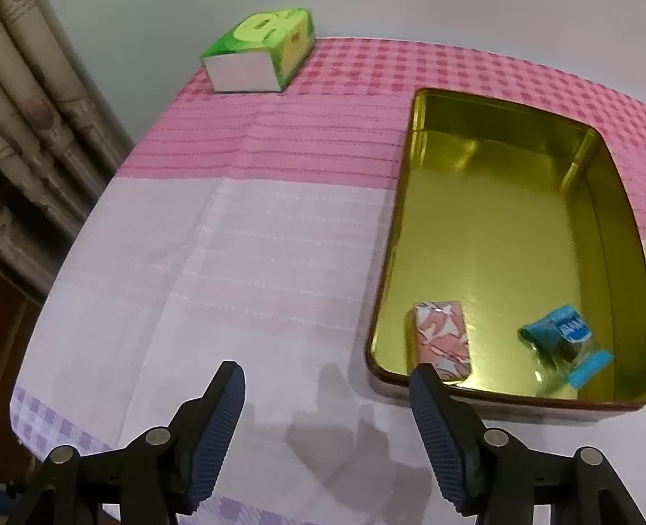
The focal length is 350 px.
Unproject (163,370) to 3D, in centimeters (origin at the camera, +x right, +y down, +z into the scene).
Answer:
(-10.8, 7.2, 21.0)

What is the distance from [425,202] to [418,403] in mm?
184

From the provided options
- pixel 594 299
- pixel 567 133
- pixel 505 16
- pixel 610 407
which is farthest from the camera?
pixel 505 16

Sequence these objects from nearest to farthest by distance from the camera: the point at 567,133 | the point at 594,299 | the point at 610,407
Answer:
the point at 610,407 → the point at 594,299 → the point at 567,133

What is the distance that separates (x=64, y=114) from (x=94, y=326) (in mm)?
615

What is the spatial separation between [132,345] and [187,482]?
193mm

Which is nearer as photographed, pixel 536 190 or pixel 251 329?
pixel 251 329

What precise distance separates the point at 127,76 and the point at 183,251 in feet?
1.83

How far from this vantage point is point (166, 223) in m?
0.28

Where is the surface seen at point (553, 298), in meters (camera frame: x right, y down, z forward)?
(0.157, 0.023, 0.199)

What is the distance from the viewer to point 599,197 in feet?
0.72

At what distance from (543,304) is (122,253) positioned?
331 millimetres

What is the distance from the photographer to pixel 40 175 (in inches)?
20.59

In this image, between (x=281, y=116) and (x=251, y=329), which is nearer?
(x=251, y=329)

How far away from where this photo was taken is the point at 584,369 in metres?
0.15

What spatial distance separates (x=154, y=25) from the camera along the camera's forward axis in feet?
1.46

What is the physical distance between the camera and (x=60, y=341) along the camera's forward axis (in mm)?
230

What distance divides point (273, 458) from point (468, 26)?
516 mm

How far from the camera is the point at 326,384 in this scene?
0.639ft

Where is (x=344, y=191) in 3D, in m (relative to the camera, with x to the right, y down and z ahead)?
(0.016, -0.056, 0.269)

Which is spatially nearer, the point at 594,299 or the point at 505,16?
the point at 594,299

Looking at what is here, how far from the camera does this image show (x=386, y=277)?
0.17 meters

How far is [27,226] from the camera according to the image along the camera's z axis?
0.53 meters
